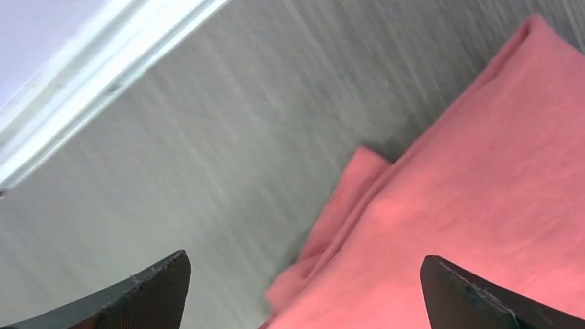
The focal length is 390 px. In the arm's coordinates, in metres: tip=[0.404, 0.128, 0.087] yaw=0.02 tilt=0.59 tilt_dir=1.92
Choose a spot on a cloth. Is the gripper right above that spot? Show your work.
Cloth: at (513, 187)
Where the gripper would land: (338, 209)
Gap right in the image ≈ 0.087 m
Gap up in the image ≈ 0.017 m
Image right, in the arm's axes = (cos(yaw), sin(yaw)) = (cos(0.02), sin(0.02)) = (1.000, 0.020)
Image up, in the arm's axes = (-sin(yaw), cos(yaw)) = (-0.020, 1.000)
Move = gap right × image right + gap up × image up = 0.087 × (1.000, 0.020) + 0.017 × (-0.020, 1.000) = (0.087, 0.019) m
New position = tip + move = (0.404, 0.128) + (0.087, 0.019) = (0.491, 0.147) m
Distance to move = √(0.087² + 0.019²) = 0.089 m
Lined up (within 0.02 m)? 0.089 ≥ 0.02, so no
